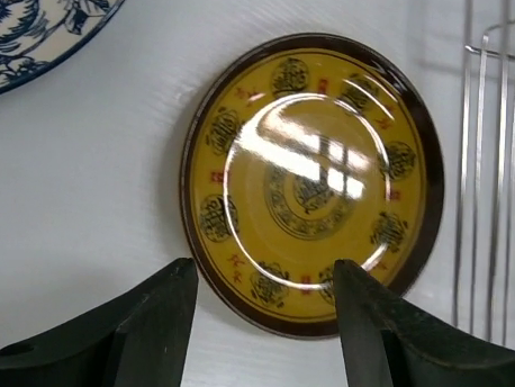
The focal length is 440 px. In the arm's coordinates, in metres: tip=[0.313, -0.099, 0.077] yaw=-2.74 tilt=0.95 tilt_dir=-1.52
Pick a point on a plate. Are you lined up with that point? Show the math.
Plate: at (310, 185)
Spot straight below the gripper: (210, 252)
Offset right in the image ~ 0.056 m
Offset up in the image ~ 0.033 m
Image right, in the arm's axes = (cos(yaw), sin(yaw)) = (cos(-2.74), sin(-2.74)) = (-0.920, -0.391)
Image up, in the arm's axes = (-sin(yaw), cos(yaw)) = (0.391, -0.920)
Move = offset right * image right + offset up * image up = 0.056 * (-0.920, -0.391) + 0.033 * (0.391, -0.920) = (-0.039, -0.052) m
Goal = tip + move = (0.313, -0.099) + (-0.039, -0.052) = (0.274, -0.151) m
Distance to move = sqrt((-0.039)**2 + (-0.052)**2) = 0.065 m
Lined up (within 0.02 m)? 0.065 >= 0.02, so no
